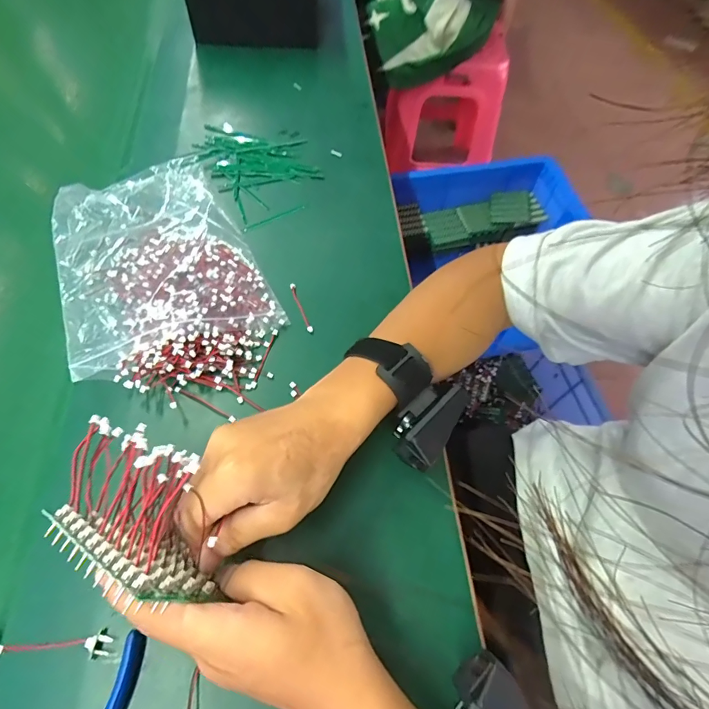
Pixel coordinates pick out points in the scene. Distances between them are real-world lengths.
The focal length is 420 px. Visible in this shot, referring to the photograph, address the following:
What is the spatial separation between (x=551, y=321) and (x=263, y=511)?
0.819 feet

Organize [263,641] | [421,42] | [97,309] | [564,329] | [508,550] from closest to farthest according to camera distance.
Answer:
[263,641]
[564,329]
[97,309]
[508,550]
[421,42]

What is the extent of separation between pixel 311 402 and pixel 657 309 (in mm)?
232

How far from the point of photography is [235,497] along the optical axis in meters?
0.22

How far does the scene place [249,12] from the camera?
0.58 meters

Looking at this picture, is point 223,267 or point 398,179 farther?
point 398,179

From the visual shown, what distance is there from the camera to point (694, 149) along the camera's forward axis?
1.77 meters

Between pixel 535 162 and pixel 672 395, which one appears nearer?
pixel 672 395

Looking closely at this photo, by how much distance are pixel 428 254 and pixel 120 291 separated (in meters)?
0.64

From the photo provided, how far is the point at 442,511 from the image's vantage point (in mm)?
307

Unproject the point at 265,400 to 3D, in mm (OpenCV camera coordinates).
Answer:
(-73, 38, 345)

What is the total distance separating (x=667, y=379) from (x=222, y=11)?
69.7 centimetres

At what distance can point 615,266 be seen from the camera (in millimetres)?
280

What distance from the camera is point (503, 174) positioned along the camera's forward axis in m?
0.90

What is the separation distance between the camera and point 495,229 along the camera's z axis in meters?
0.90

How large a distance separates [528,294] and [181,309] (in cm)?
28.3

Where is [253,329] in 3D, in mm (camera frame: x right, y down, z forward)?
(-89, -22, 368)

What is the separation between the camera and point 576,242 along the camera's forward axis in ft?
1.02

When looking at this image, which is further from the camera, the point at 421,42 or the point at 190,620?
the point at 421,42

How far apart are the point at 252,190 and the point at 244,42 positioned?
310 mm

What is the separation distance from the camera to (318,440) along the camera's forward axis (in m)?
0.25

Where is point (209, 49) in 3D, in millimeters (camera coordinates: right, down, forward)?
(-202, -427, 584)

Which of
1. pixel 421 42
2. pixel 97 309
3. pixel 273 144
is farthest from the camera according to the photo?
pixel 421 42
